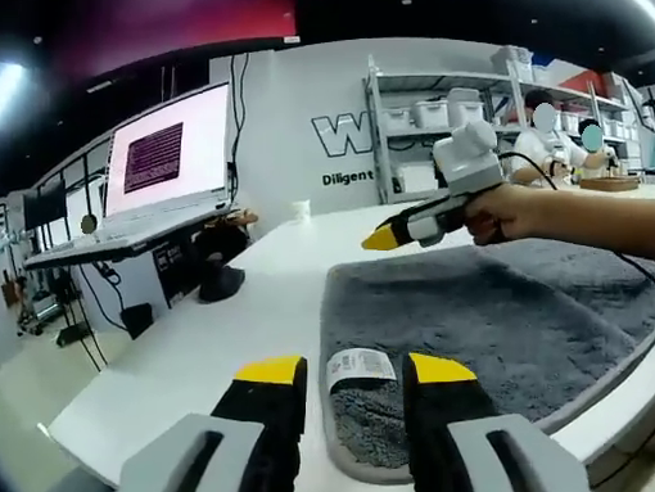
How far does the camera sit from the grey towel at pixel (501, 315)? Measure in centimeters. ~19.2 centimeters.
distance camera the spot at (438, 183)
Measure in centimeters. ~244.3 centimeters.
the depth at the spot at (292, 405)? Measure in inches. ~2.9 inches.
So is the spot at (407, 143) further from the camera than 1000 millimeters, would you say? Yes.
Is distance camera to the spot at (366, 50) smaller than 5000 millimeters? Yes.
